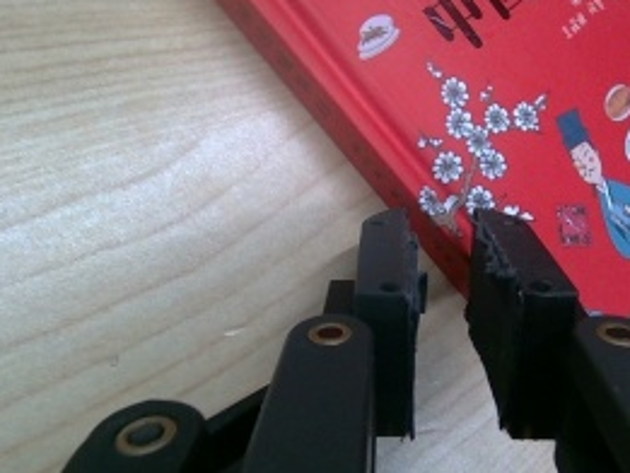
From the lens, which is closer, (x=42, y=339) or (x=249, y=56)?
(x=42, y=339)

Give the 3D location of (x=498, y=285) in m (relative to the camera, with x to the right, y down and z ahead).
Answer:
(0.028, 0.008, 0.078)

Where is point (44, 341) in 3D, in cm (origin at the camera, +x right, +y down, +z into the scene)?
(-4.3, 1.7, 9.0)

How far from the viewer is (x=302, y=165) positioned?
0.362 ft

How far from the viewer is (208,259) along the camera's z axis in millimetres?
101

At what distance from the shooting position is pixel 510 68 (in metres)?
0.109

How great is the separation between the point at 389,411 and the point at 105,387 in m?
0.048

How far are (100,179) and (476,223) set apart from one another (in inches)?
2.64

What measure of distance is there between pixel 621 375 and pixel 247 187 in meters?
0.074

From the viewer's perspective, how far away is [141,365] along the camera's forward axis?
94mm

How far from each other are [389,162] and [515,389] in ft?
0.146

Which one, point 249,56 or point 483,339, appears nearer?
point 483,339

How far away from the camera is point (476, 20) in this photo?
0.108m

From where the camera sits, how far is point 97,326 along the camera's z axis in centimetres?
9.3

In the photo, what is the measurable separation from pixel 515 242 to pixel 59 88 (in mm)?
84

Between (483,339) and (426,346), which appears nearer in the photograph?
(483,339)

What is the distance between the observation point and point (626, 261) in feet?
0.363

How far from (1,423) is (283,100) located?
0.075 metres

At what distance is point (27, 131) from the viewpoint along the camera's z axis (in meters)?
0.097

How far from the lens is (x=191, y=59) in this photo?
108mm

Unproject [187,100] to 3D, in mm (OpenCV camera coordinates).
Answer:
(-24, -26, 106)
